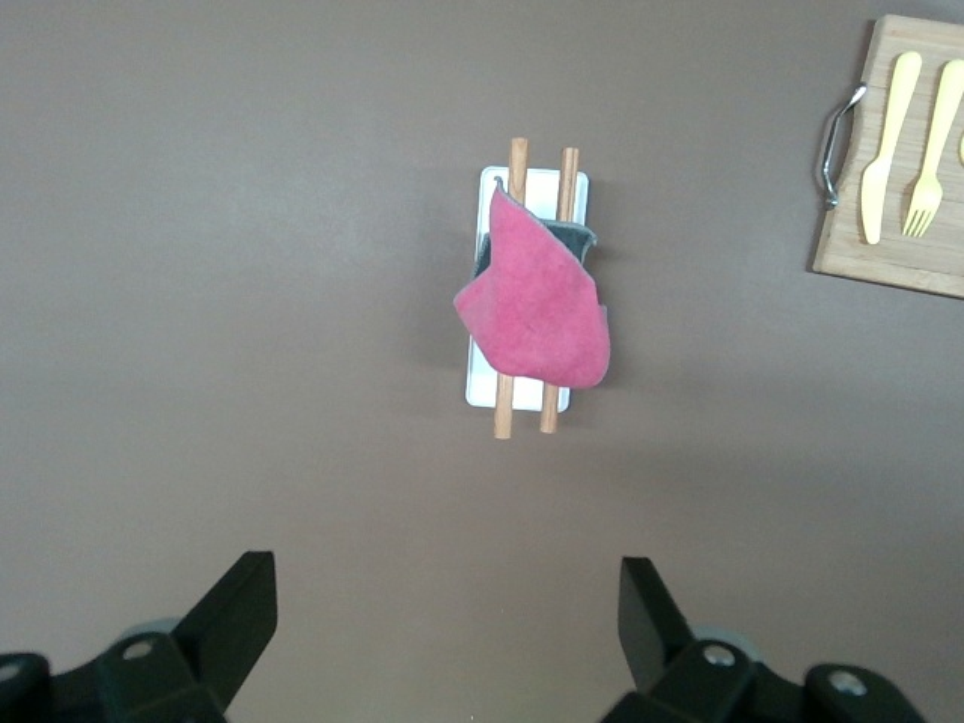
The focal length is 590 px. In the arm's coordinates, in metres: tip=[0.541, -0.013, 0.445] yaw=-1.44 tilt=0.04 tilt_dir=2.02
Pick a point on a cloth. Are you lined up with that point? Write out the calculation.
Cloth: pixel (530, 309)
Spot straight below the gripper: (495, 384)
Gap right in the image ≈ 0.034 m
Gap up in the image ≈ 0.076 m
Image right, in the arm's axes = (cos(yaw), sin(yaw)) = (cos(-1.44), sin(-1.44)) = (0.130, -0.991)
Image up, in the arm's axes = (-sin(yaw), cos(yaw)) = (0.991, 0.130)
Move = gap right · image right + gap up · image up = 0.034 · (0.130, -0.991) + 0.076 · (0.991, 0.130) = (0.080, -0.024) m
Target = tip + move = (0.541, -0.013) + (0.080, -0.024) = (0.621, -0.037) m
Length of the move = √(0.080² + (-0.024)²) = 0.084 m
Lined up (within 0.02 m)? 0.084 ≥ 0.02, so no
